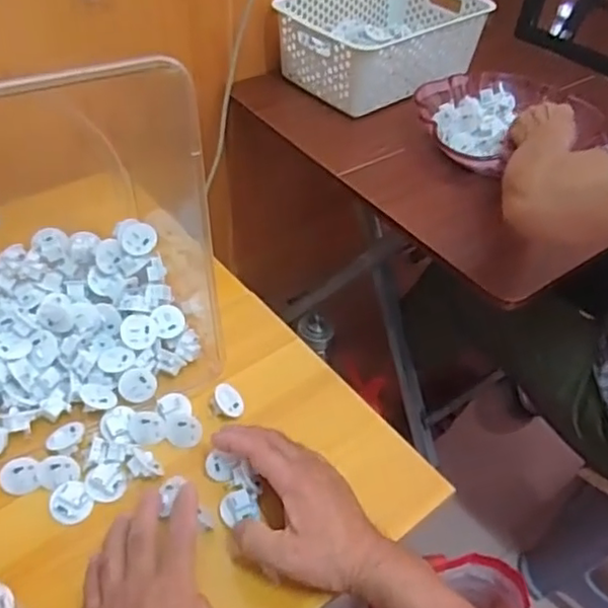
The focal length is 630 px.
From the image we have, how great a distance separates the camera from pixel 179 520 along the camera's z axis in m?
0.456

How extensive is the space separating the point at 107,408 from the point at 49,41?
46.4 cm

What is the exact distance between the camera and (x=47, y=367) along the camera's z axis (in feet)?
1.835

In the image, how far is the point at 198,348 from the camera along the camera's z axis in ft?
1.990

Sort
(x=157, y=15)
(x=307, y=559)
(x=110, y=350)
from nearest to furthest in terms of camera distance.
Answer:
(x=307, y=559) → (x=110, y=350) → (x=157, y=15)

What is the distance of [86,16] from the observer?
29.44 inches

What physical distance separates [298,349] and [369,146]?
0.374 meters

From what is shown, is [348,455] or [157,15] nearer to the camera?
[348,455]

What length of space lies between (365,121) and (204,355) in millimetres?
475

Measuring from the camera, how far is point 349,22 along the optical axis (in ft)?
3.288

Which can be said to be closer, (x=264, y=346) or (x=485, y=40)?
(x=264, y=346)

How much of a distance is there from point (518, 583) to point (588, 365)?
0.920 feet

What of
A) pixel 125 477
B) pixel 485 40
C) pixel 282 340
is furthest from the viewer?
pixel 485 40

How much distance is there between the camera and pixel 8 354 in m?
0.548

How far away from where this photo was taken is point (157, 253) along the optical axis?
0.598 metres

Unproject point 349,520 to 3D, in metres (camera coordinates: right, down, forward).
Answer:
(0.033, 0.158, 0.462)

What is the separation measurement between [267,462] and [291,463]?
0.72 inches

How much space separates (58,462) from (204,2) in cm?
64.4

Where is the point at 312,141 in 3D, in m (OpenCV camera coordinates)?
(0.012, -0.230, 0.886)

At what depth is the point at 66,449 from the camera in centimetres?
52.7

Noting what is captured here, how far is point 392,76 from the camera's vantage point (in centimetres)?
90.4

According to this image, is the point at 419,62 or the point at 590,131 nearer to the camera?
the point at 590,131

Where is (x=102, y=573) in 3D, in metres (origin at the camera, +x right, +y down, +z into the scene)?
(-0.142, 0.190, 0.448)
